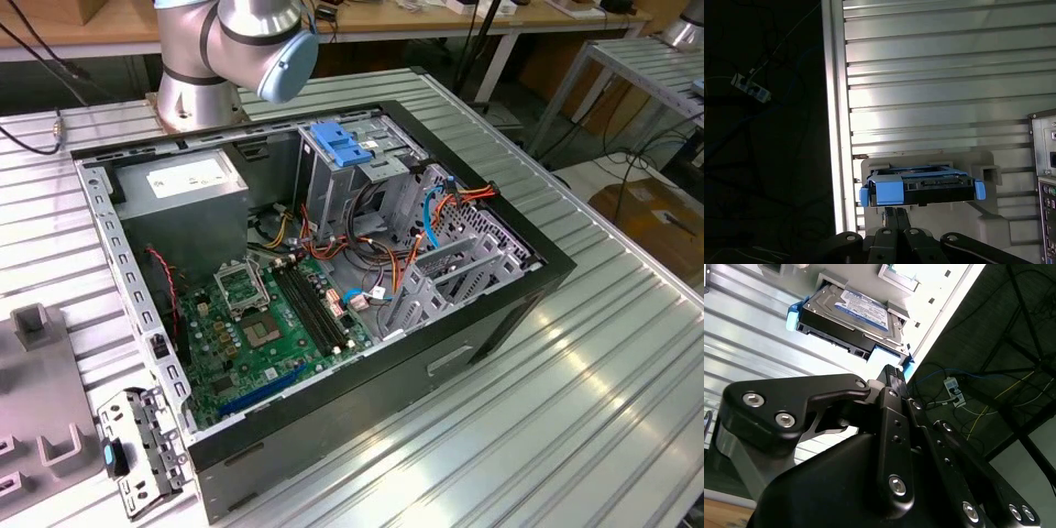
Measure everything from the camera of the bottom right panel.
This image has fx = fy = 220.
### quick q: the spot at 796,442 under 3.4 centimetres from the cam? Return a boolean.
False

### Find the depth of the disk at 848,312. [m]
About 0.212 metres from the camera.

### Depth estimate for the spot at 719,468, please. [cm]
That's 8.0 centimetres.

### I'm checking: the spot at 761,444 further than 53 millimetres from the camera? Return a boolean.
True

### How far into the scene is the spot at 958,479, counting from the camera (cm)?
About 7.9 centimetres.

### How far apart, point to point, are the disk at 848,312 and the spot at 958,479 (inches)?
It's about 7.2 inches.

